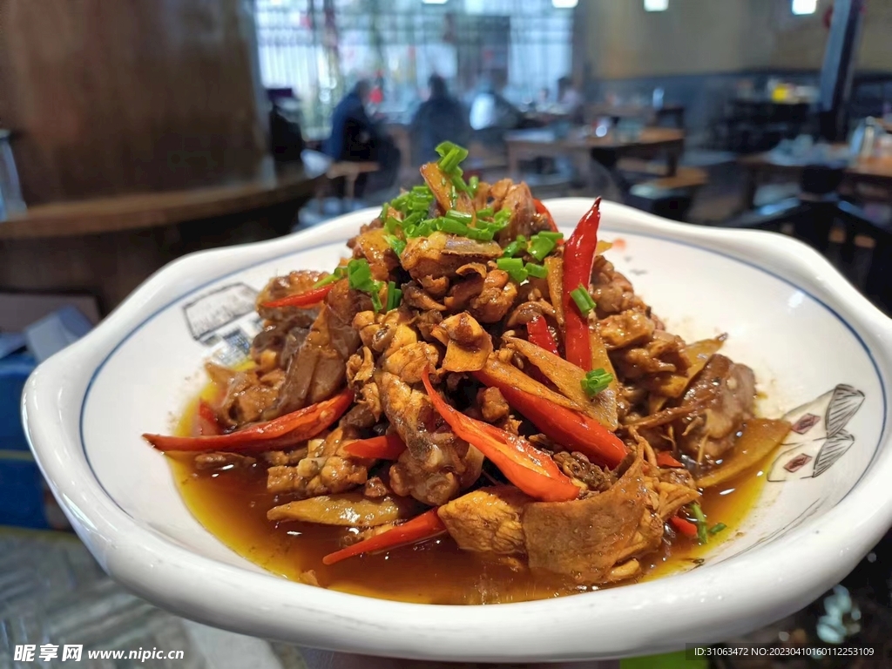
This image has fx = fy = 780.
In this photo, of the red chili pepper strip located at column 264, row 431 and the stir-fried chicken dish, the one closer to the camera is the stir-fried chicken dish.
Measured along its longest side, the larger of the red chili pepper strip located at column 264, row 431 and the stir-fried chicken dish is the stir-fried chicken dish.
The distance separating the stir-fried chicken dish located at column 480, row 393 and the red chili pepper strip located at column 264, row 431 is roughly 0.09 metres.
